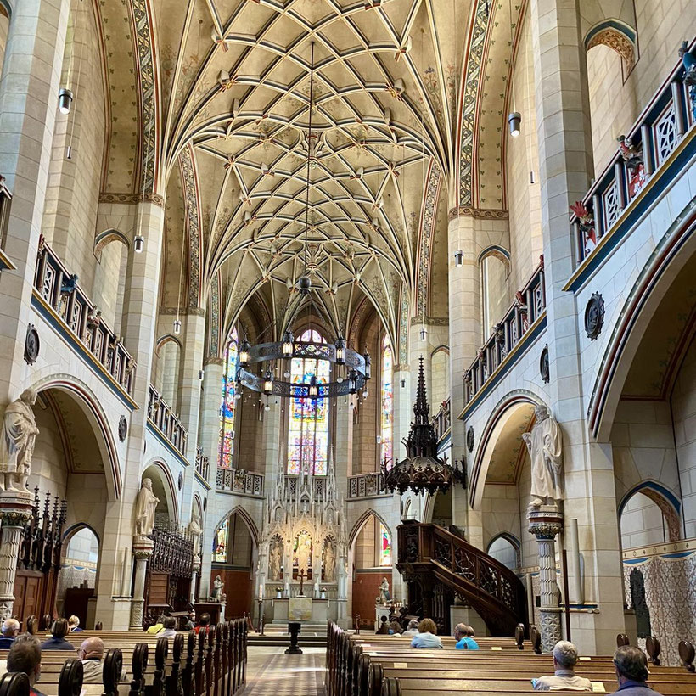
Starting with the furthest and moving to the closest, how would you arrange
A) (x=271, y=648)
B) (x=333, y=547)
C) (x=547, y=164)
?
1. (x=333, y=547)
2. (x=271, y=648)
3. (x=547, y=164)

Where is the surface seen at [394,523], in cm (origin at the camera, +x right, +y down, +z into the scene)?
(174, 661, 2969)

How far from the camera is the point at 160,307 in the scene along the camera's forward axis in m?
25.6

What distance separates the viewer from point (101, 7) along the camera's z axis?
55.7 ft

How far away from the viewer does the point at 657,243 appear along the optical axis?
320 inches

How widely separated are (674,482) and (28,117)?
10.1m

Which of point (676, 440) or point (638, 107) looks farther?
point (638, 107)

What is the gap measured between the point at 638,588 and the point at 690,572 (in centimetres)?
150

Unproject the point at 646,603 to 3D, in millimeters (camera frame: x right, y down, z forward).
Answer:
(4032, 3459, 10641)

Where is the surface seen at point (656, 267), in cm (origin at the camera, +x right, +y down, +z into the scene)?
(319, -83, 813)

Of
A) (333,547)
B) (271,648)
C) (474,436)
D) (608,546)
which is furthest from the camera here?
(333,547)

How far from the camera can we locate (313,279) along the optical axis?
107 feet

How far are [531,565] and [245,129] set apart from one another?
1479 cm

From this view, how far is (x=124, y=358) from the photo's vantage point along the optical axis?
17094 mm

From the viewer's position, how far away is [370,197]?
86.4 feet

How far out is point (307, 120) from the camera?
934 inches

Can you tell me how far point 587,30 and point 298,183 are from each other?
612 inches

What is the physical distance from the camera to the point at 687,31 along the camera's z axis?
35.1ft

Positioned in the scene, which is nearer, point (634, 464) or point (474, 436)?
point (634, 464)

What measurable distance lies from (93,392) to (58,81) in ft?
18.0

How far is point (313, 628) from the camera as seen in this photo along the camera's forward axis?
2745cm

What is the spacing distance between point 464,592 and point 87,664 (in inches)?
402

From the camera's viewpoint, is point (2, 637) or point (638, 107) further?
point (638, 107)
